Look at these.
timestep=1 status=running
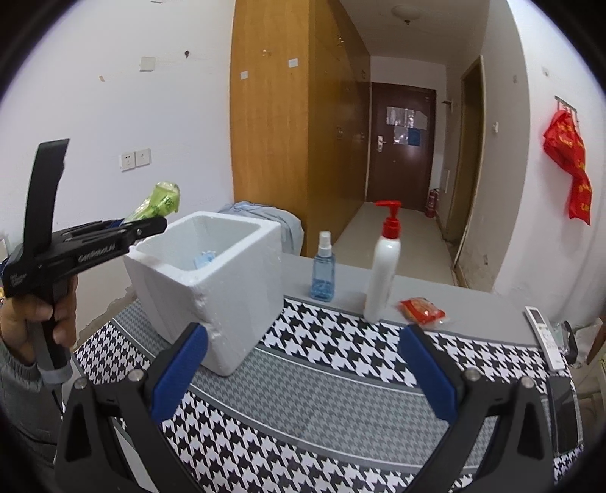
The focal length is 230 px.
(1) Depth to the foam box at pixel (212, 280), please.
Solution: ~21.8 centimetres.
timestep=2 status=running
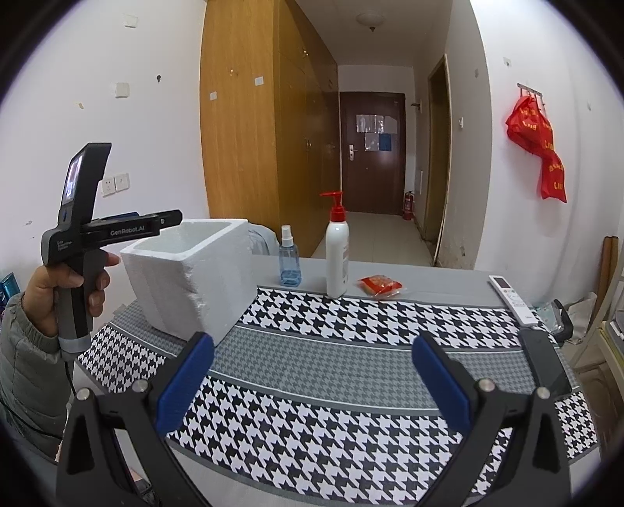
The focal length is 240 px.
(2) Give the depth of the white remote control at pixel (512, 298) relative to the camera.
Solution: ~37.8 centimetres.
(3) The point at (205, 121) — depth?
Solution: ~134.1 centimetres.
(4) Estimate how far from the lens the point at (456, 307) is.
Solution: ~40.8 centimetres.
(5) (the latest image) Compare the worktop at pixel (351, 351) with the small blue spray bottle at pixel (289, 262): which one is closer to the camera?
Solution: The worktop.
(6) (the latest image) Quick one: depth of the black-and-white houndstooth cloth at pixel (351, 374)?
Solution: ~29.9 centimetres.
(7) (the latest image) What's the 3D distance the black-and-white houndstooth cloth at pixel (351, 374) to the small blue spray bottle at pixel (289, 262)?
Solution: ~26.7 centimetres.
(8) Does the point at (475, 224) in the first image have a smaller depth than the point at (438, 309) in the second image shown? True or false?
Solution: False.
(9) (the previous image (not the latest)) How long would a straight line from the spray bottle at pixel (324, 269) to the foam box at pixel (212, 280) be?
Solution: ~22.1 centimetres.
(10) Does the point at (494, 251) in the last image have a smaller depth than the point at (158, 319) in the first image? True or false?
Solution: False.
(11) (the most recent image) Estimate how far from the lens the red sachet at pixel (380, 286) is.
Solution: ~45.6 centimetres.
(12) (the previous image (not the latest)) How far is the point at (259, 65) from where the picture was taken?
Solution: ~109.4 centimetres.
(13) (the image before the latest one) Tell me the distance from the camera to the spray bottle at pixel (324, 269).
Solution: ~39.9 centimetres.
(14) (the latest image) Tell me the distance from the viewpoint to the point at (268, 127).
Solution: ~128.4 centimetres.
